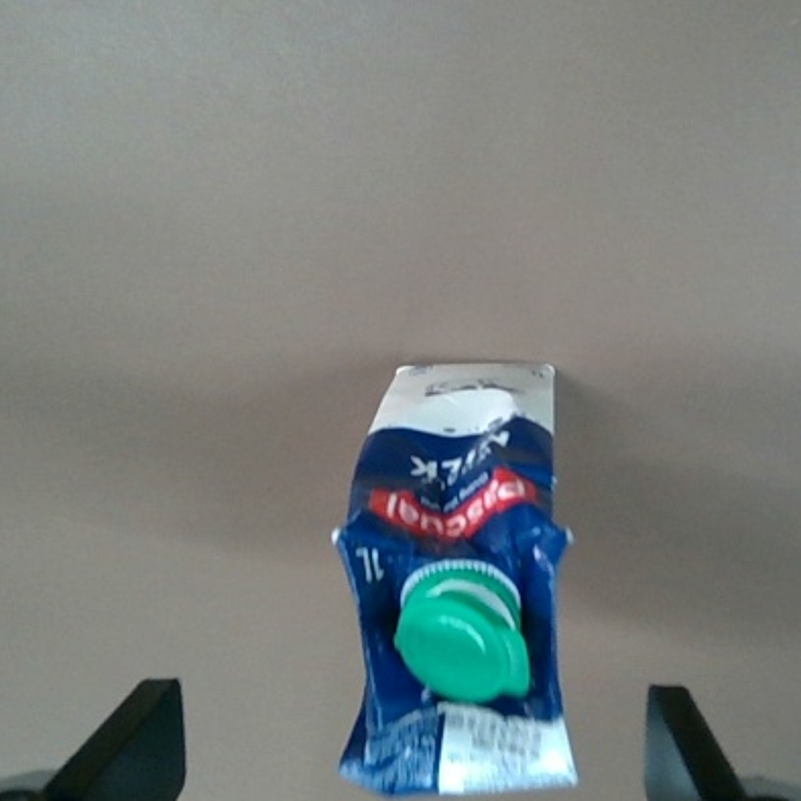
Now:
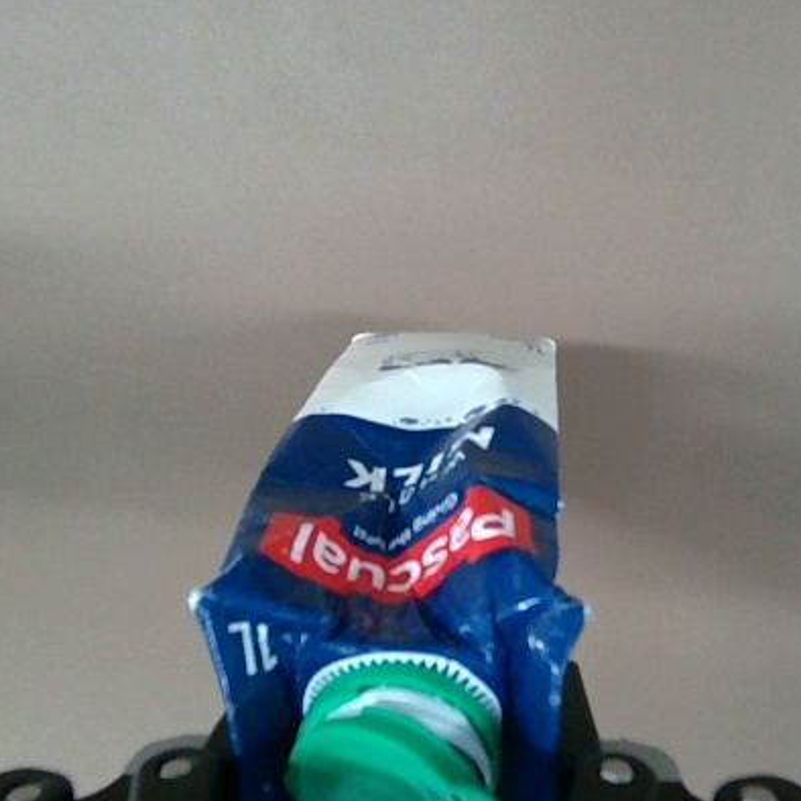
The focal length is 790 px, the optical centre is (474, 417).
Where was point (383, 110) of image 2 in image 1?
[113, 63]
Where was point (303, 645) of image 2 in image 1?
moved
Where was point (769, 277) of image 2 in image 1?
[507, 280]
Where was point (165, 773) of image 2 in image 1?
on the gripper
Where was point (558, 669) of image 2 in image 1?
on the gripper
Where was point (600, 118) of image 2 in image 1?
[341, 98]
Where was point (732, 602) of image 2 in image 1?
hidden
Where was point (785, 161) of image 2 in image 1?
[525, 163]
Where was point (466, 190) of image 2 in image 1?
[200, 158]
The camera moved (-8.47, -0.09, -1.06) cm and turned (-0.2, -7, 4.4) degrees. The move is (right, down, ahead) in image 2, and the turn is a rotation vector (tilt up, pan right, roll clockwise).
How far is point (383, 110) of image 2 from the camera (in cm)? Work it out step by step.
Same point in image 1: (113, 63)
Lens distortion: small
With the camera's turn undone = (113, 63) rotated by (0.2, 7, -4.4) degrees = (199, 101)
Parallax in x = 199 − 383 = -184 px
Pixels from centre = 199 − 474 = -275 px
Depth = (focal length × move right − pixels from centre × move ahead) / parallax = (790 × (-8.47) − (-275) × (-1.06)) / (-184) = (-6691.3 − 291.5) / (-184) = -6982.8 / (-184) = 38.0 cm
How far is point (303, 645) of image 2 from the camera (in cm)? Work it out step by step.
Same point in image 1: it moved, so can't triangulate
Depth ≈ 12.3 cm
